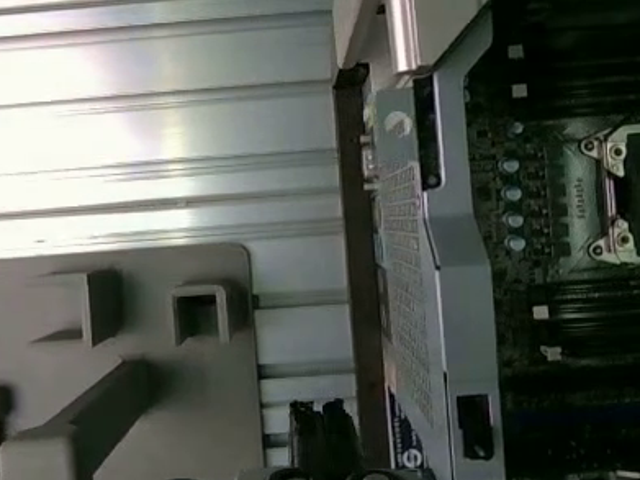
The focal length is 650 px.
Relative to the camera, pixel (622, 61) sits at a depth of thirty-five centimetres.
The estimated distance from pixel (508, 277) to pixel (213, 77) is twenty centimetres.
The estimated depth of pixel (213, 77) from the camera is thirty-six centimetres.
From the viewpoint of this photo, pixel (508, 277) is thirty-five centimetres away.
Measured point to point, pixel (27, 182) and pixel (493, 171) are twenty-six centimetres apart.
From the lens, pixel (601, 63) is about thirty-five centimetres away.
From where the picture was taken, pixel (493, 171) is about thirty-five centimetres away.
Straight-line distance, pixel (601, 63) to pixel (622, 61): one centimetre.
